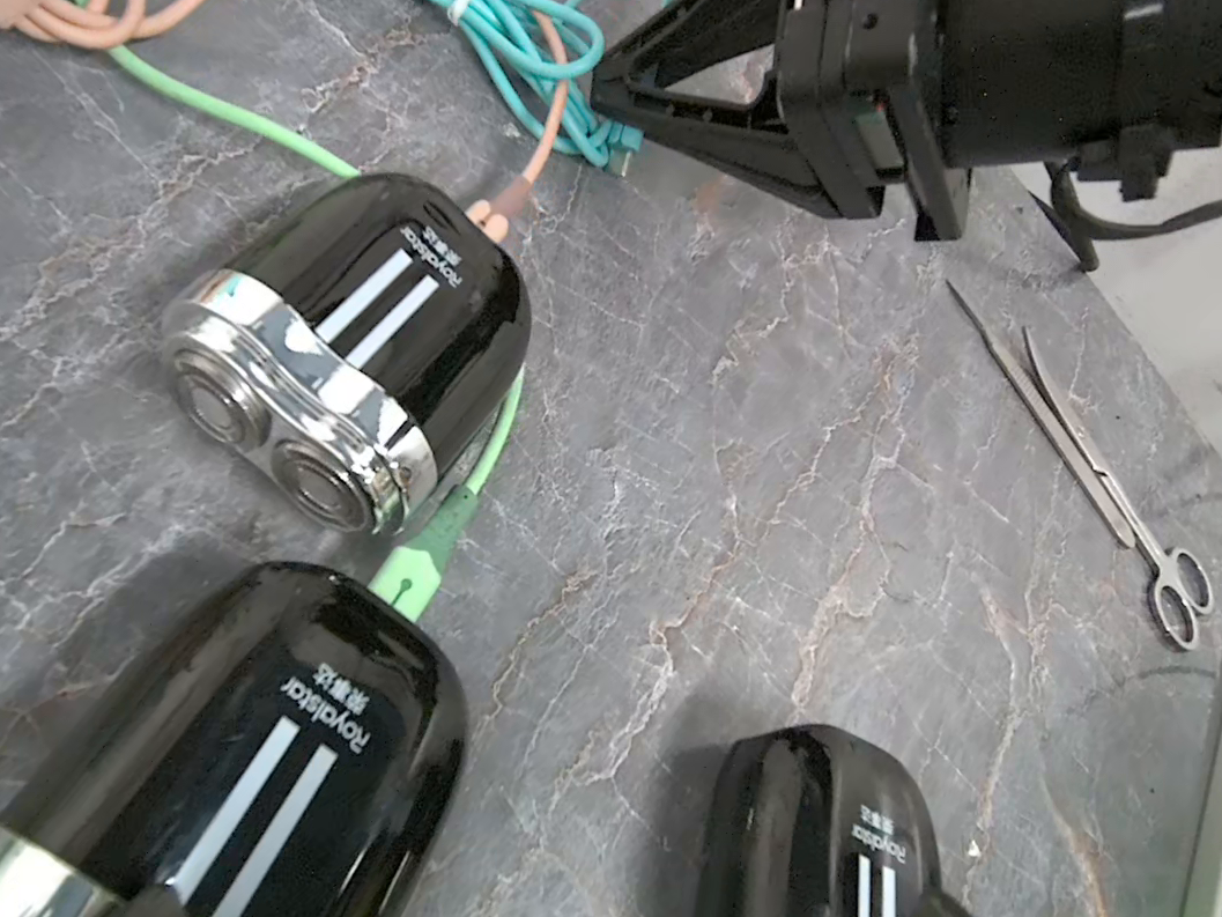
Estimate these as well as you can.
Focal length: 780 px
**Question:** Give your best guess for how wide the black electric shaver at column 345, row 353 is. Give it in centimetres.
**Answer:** 6.3 centimetres.

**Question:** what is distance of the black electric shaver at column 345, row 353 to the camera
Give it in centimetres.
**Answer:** 13.2 centimetres.

